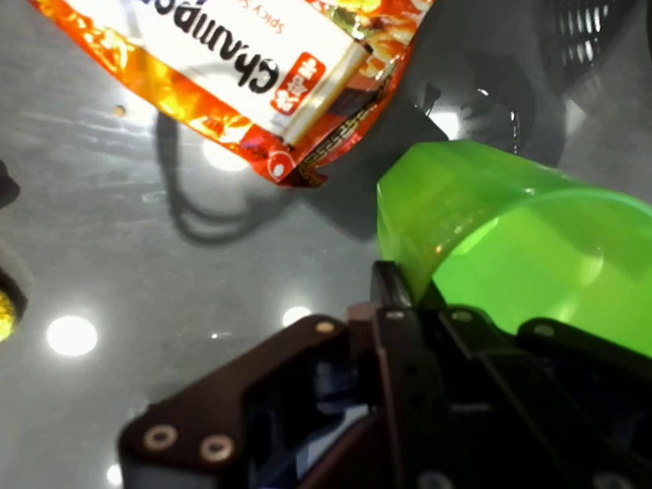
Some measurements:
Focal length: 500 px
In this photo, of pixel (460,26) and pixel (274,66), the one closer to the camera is pixel (274,66).
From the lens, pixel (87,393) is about 32 cm away.
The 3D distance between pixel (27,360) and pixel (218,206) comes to 16 cm.
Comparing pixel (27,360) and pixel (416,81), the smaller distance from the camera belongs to pixel (416,81).
